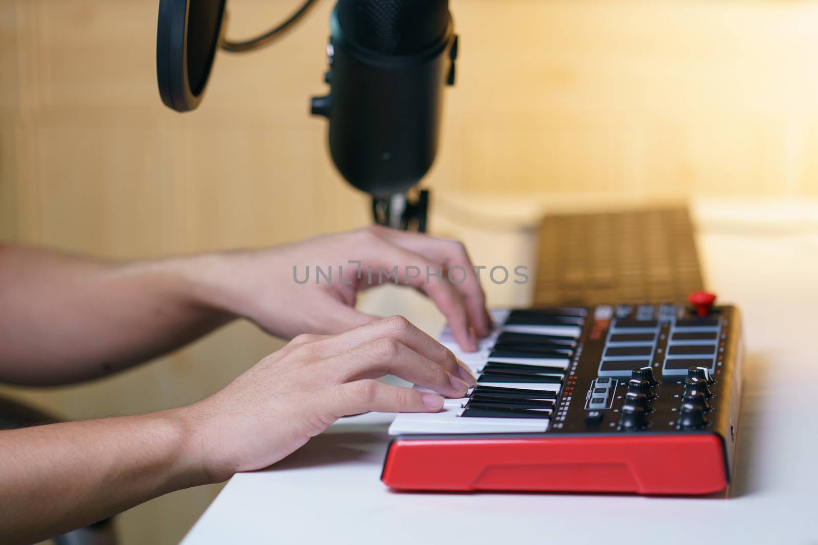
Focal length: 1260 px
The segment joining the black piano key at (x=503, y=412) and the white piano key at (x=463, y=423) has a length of 0.02 meters.
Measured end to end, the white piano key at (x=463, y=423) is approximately 0.08 meters.
